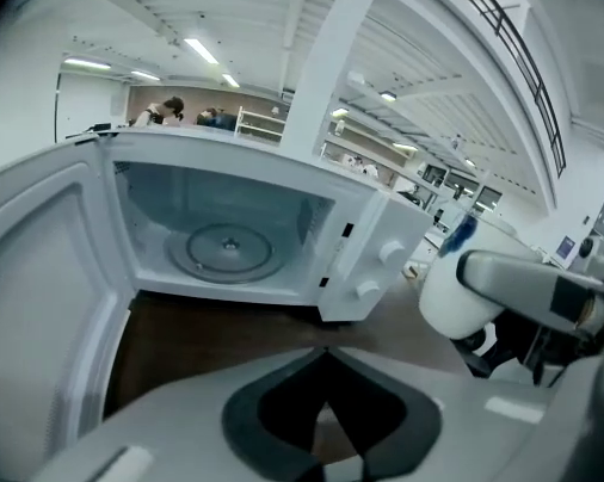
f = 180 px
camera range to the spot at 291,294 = 11.3 inches.
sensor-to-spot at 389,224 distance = 8.2 inches.
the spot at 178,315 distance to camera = 9.5 inches.
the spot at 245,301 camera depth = 10.8 inches.
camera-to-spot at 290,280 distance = 12.3 inches.
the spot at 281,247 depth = 15.2 inches.
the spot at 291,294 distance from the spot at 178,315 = 7.3 inches.
